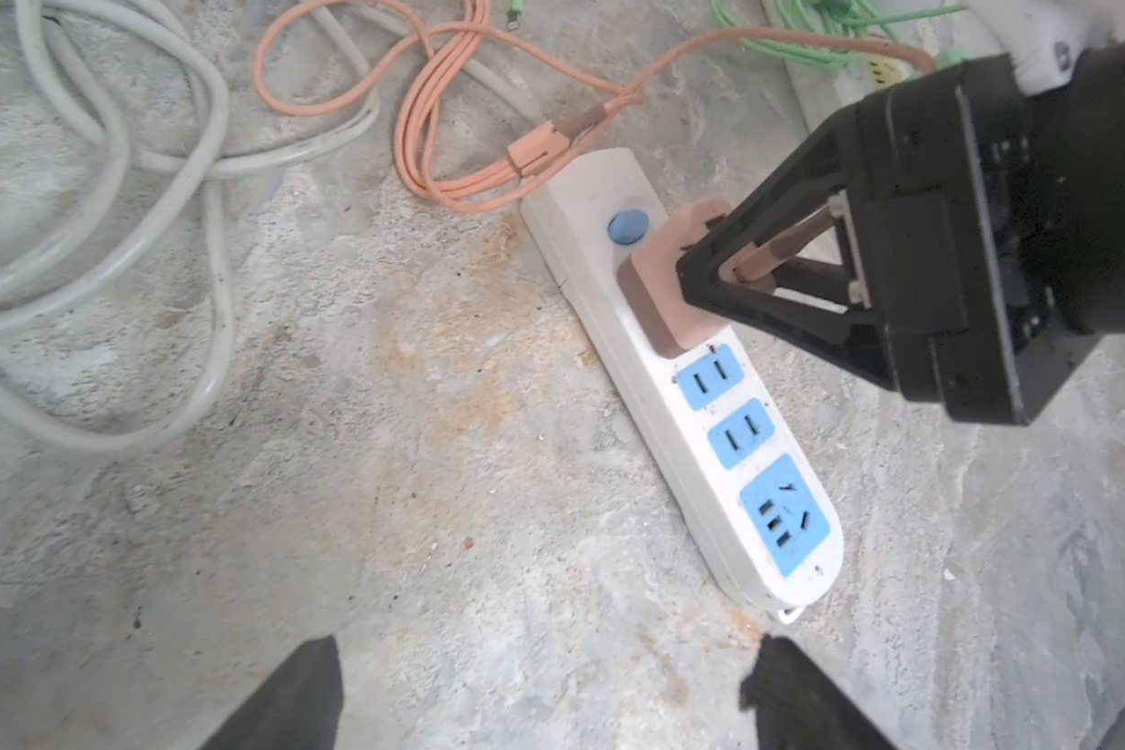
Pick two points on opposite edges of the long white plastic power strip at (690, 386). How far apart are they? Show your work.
Real span ≈ 5.4 cm
Edge pixels: (633, 419), (746, 355)
Span in the image = √((746 - 633)² + (419 - 355)²) = 130 px
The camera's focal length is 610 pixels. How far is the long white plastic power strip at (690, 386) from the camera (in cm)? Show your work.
Distance = focal length × real span / span in the image = 610 × 5.4 / 130 = 25.3 cm
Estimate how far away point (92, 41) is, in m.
0.216
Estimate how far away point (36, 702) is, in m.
0.153
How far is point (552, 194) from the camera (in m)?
0.253
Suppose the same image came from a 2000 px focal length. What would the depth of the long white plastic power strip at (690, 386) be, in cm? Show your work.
Distance = focal length × real span / span in the image = 2000 × 5.4 / 130 = 83.1 cm
